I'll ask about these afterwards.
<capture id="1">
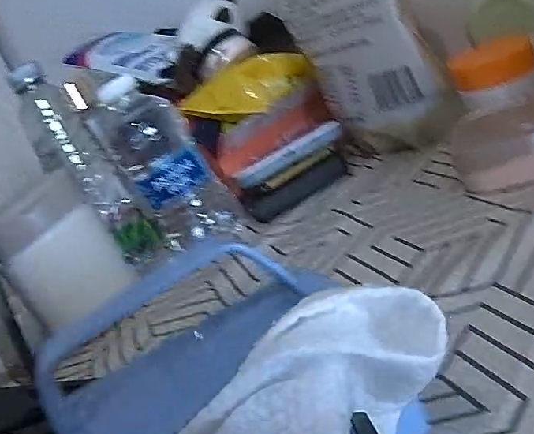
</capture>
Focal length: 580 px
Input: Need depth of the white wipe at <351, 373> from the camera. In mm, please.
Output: 126mm
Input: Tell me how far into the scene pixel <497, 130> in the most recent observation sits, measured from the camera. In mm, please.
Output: 334mm
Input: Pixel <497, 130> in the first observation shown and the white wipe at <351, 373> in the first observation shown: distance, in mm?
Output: 256mm
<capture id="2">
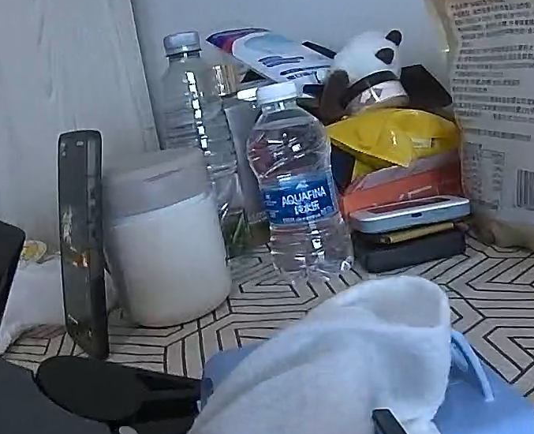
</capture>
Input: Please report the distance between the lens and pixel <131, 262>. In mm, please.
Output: 417mm
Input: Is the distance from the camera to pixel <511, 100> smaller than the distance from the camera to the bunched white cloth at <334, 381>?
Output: Nope
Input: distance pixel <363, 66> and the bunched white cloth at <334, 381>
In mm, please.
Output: 495mm
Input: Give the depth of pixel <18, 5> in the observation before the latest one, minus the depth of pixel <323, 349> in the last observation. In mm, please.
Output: 845mm
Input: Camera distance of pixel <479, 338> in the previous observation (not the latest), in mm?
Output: 227mm
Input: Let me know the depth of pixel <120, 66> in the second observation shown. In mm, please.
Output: 1121mm
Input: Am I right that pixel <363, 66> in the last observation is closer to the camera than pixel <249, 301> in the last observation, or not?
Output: Nope
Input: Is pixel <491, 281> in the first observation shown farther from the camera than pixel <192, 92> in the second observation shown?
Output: Nope
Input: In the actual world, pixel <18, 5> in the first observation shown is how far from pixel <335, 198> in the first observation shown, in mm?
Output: 830mm
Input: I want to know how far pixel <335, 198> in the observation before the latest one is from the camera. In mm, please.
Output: 440mm
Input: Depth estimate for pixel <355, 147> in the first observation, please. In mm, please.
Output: 486mm
